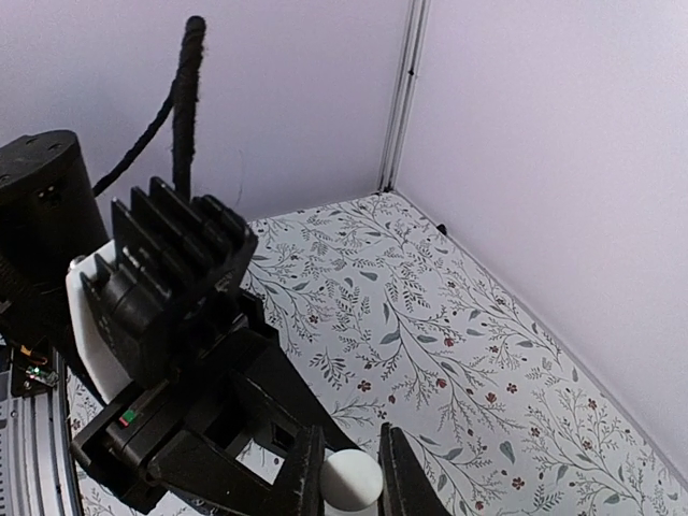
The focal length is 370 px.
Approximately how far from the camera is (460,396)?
447 mm

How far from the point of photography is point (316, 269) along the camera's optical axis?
1.999ft

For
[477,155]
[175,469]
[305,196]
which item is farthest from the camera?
[305,196]

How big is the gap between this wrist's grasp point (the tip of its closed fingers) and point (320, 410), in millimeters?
31

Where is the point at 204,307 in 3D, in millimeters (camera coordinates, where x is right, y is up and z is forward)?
(-32, -12, 79)

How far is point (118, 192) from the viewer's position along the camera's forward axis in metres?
0.568

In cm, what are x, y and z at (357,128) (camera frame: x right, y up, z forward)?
(2.6, 27.5, 76.1)

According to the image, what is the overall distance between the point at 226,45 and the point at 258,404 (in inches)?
23.31

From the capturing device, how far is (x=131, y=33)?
42.8 cm

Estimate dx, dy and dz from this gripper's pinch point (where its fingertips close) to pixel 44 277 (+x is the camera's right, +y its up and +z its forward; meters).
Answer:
(-0.127, 0.043, 0.024)

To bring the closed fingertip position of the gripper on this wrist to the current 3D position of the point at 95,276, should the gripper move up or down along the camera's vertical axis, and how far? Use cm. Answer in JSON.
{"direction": "up", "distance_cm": 4.8}

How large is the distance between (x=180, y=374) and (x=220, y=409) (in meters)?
0.021

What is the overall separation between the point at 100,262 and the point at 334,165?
75.4 cm

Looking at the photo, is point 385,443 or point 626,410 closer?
point 385,443

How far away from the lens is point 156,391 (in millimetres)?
108

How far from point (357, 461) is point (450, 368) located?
1.472ft

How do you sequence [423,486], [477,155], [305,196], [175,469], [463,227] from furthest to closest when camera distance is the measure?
[305,196] → [463,227] → [477,155] → [175,469] → [423,486]

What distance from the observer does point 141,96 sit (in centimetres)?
49.9

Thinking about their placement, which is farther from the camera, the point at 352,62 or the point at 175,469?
the point at 352,62

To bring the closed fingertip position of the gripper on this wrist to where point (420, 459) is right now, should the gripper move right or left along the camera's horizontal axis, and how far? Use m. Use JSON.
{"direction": "right", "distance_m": 0.087}

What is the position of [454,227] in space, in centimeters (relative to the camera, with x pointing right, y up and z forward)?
(22.5, 5.9, 73.3)

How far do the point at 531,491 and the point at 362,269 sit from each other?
1.421 ft

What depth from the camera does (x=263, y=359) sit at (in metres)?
0.126

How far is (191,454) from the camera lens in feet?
0.315

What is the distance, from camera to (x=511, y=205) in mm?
595

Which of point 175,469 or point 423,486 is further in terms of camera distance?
point 175,469

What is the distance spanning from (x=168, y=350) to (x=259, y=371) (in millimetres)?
51
